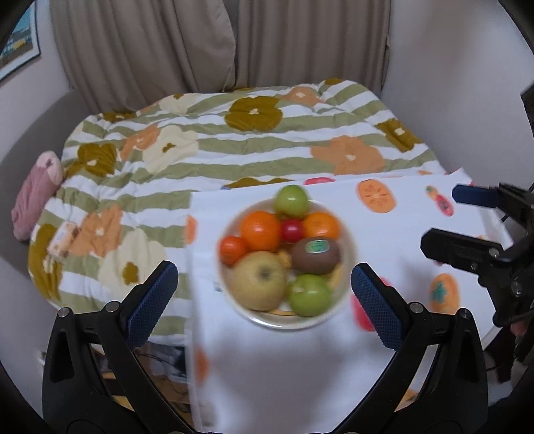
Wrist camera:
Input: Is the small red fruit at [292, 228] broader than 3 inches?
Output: Nope.
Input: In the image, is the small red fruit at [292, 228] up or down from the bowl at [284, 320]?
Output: Up.
